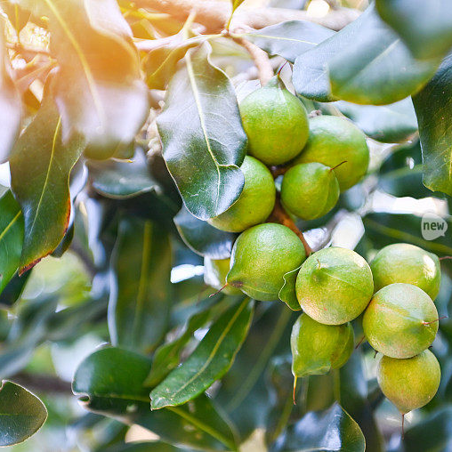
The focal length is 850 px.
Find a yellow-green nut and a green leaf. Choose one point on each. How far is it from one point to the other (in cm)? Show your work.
Yellow-green nut: pixel (274, 124), depth ≈ 35.8 cm
Green leaf: pixel (44, 182), depth ≈ 36.8 cm
Offset across the image ≈ 10.3 cm
Depth offset = 36.8 − 35.8 = 1.0 cm
Distance = √(offset across the image² + depth offset²) = √(10.3² + 1.0²) = 10.3 cm
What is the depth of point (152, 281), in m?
0.492
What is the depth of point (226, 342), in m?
0.401
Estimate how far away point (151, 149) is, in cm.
45.4
